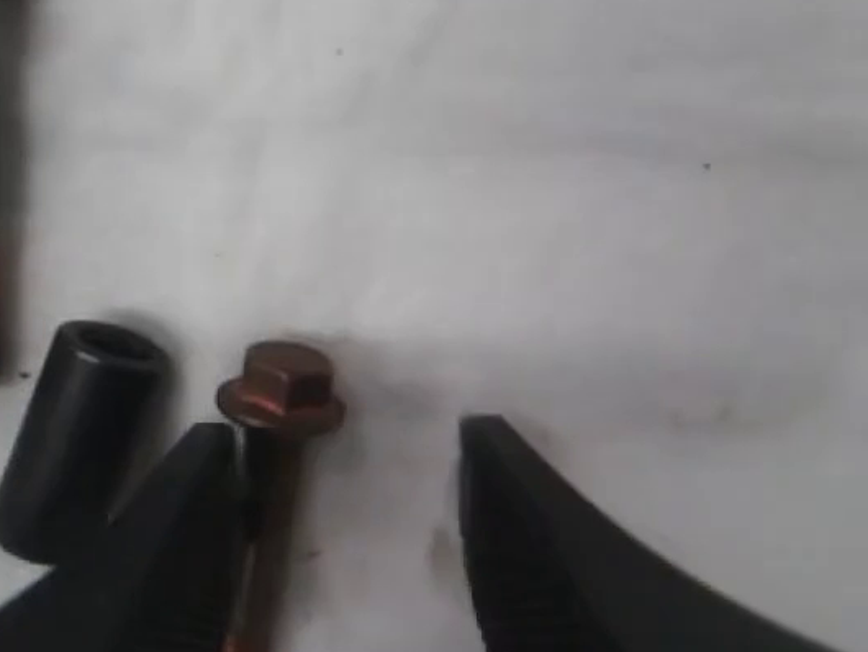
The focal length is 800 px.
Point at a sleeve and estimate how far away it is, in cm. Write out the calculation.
Pixel: (79, 441)
Edge pixels: (36, 562), (124, 328)
Span in the image = sqrt((124 - 36)^2 + (562 - 328)^2) = 250 px
Real span: about 3.7 cm
Depth = focal length * real span / span in the image = 800 * 3.7 / 250 = 11.8 cm
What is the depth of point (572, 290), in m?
0.129
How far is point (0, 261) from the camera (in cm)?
13.2
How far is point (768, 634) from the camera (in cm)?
6.6
